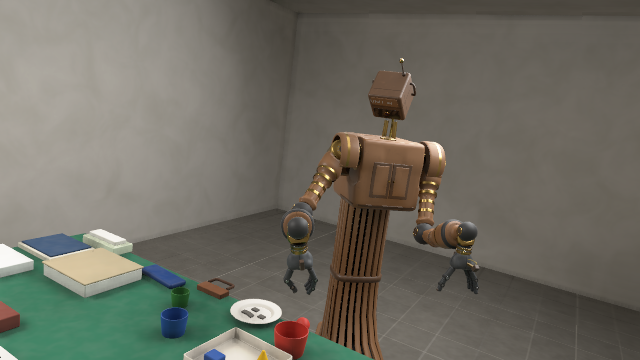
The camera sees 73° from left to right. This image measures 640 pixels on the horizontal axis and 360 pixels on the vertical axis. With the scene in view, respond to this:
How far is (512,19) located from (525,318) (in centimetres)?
295.1

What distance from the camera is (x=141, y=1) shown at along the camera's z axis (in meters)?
3.816

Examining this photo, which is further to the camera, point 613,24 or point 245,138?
point 245,138

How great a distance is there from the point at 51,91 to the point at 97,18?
70.7cm

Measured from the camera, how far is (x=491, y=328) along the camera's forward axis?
134.79 inches

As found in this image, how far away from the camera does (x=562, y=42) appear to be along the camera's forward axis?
426.5 cm

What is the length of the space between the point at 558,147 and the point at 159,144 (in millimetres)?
3987

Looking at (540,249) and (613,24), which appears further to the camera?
(540,249)

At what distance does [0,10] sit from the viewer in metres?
2.944

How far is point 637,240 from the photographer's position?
4098mm

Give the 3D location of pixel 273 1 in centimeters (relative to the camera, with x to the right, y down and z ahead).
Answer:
(-56.6, -217.2, 527.4)

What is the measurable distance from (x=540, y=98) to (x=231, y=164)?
3475 millimetres

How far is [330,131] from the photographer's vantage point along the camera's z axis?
5.690 m

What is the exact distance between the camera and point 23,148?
127.42 inches

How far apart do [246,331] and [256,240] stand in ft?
10.891

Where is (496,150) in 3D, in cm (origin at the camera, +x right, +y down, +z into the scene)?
(190.0, -31.8, 466.6)

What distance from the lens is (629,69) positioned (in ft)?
13.164

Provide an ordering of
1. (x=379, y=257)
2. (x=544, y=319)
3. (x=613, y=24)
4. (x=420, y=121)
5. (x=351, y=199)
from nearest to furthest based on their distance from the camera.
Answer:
(x=351, y=199), (x=379, y=257), (x=544, y=319), (x=613, y=24), (x=420, y=121)

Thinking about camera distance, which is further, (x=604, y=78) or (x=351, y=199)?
(x=604, y=78)

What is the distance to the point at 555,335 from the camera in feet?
11.293

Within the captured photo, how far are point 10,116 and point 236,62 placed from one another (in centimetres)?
241.5

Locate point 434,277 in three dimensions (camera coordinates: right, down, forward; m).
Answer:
(1.149, 0.979, 4.350)

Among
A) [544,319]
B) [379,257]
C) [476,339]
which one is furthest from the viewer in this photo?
[544,319]
